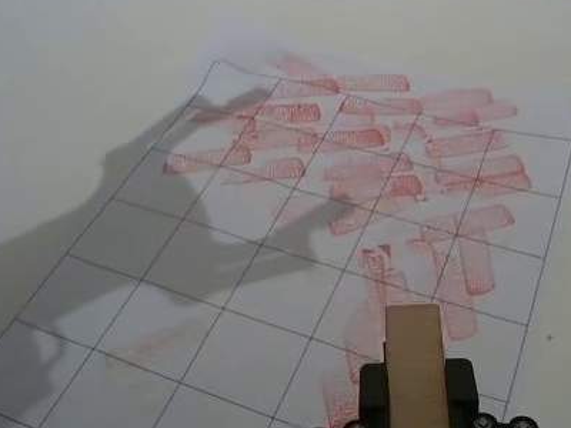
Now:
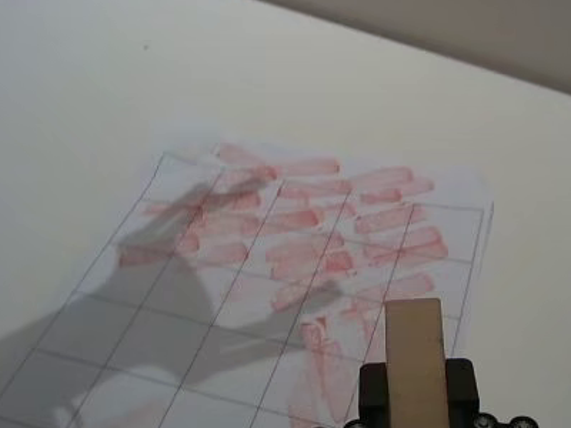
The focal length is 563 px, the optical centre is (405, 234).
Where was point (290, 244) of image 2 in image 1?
[351, 163]
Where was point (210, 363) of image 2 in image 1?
[258, 284]
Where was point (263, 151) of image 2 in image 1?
[324, 63]
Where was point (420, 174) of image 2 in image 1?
[499, 97]
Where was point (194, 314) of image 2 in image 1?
[242, 231]
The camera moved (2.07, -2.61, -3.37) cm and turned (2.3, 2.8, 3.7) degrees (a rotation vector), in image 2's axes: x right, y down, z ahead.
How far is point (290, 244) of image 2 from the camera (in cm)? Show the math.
Same point in image 1: (351, 163)
Lens distortion: small
Without the rotation = (351, 163) rotated by (-2.3, -2.8, -3.7) degrees = (320, 190)
Disparity in y = 190 - 244 = -54 px
Pixels from centre = 190 - 234 = -44 px
Depth = (focal length * move down - pixels from centre * move ahead) / disparity = (563 * (-2.61) - (-44) * (-3.37)) / (-54) = (-1469.43 - 148.28) / (-54) = -1617.71 / (-54) = 30.0 cm
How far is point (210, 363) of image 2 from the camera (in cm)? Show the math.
Same point in image 1: (258, 284)
Lens distortion: small
Without the rotation = (258, 284) rotated by (-2.3, -2.8, -3.7) degrees = (232, 318)
Disparity in y = 318 - 363 = -45 px
Pixels from centre = 318 - 234 = 84 px
Depth = (focal length * move down - pixels from centre * move ahead) / disparity = (563 * (-2.61) - 84 * (-3.37)) / (-45) = (-1469.43 - (-283.08)) / (-45) = -1186.35 / (-45) = 26.4 cm
